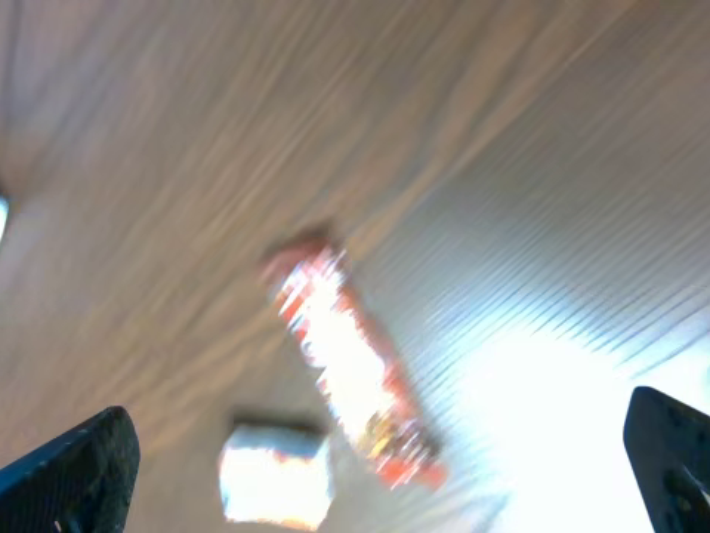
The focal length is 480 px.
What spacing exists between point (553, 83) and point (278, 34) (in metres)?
0.162

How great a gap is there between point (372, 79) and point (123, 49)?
6.62 inches

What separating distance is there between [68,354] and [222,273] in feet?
0.519

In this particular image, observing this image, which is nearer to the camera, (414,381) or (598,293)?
(598,293)

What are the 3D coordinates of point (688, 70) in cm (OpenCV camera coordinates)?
(17.1, -10.1, 23.7)

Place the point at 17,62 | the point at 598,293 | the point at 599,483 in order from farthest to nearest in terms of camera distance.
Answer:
the point at 17,62 → the point at 599,483 → the point at 598,293

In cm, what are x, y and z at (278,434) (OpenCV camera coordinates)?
(-5.6, 12.4, 35.6)

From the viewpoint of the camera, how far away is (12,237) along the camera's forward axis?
1.227ft

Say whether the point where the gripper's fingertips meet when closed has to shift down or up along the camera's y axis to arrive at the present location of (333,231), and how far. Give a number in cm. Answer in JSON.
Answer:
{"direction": "up", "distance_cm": 5.7}

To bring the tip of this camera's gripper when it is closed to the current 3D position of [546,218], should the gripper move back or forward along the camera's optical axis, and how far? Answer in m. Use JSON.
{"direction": "forward", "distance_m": 0.177}

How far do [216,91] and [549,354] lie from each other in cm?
26.6

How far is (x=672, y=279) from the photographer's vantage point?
0.262m

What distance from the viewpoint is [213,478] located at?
381 millimetres

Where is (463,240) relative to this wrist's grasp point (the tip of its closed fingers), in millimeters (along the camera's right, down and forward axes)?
(63, -50, 193)

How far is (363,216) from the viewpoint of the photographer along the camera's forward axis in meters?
0.301

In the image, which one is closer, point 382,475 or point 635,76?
point 635,76

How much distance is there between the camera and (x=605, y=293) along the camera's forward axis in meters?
0.274

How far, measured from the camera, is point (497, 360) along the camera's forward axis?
0.983ft

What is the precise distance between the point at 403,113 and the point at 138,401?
0.296 metres

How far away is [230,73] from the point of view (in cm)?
30.1

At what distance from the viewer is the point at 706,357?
268 millimetres

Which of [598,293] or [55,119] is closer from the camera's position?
[598,293]

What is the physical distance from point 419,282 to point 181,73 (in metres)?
0.202

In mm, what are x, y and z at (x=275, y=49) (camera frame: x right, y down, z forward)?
(-48, -131, 290)

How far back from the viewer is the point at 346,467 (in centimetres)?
34.7

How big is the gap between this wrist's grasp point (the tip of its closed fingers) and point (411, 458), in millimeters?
259

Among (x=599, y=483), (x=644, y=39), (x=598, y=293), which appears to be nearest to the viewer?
(x=644, y=39)
